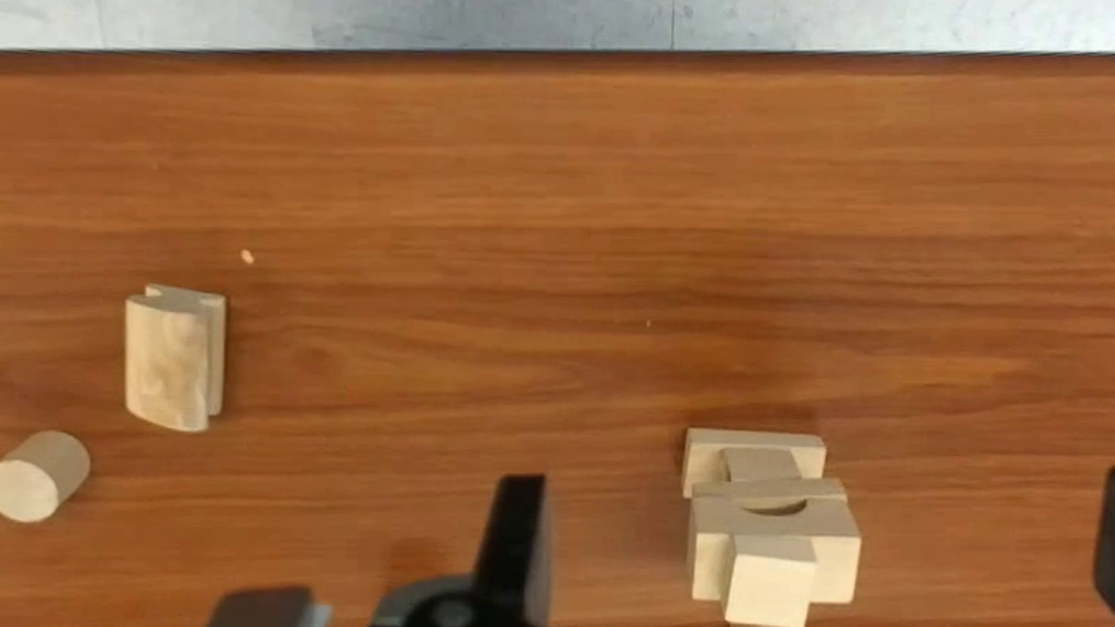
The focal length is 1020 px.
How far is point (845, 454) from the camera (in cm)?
46.9
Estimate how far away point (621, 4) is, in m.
1.080
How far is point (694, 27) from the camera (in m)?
1.091
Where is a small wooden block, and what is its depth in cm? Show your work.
Position in the image: (174, 315)
Endpoints: (173, 429), (176, 287)
Apparent size = sqrt((176 - 173)**2 + (429 - 287)**2) = 142 px
Physical size ~ 5.8 cm
Depth = focal length * physical size / apparent size = 1020 * 5.8 / 142 = 41.7 cm
